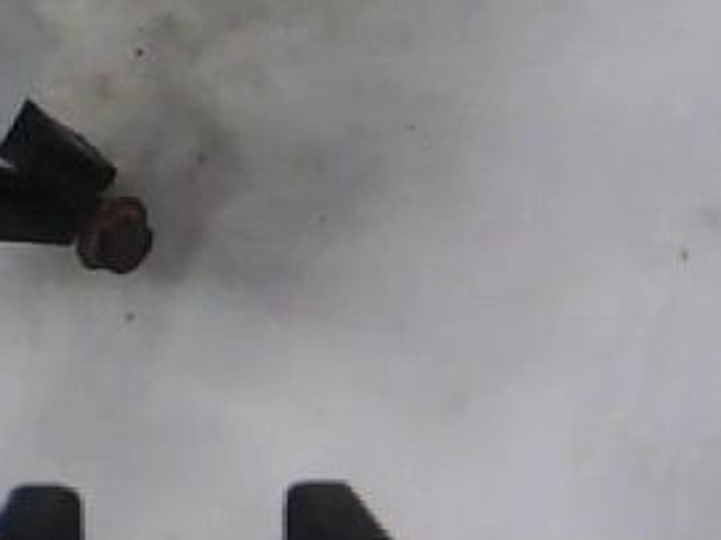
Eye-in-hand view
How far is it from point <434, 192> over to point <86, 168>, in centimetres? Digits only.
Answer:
8.2
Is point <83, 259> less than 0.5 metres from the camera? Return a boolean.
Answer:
True
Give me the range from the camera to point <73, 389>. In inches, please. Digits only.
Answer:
12.9
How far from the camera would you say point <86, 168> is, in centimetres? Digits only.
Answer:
29.7
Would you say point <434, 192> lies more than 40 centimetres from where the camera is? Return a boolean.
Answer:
False
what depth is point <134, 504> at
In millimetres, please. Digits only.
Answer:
320
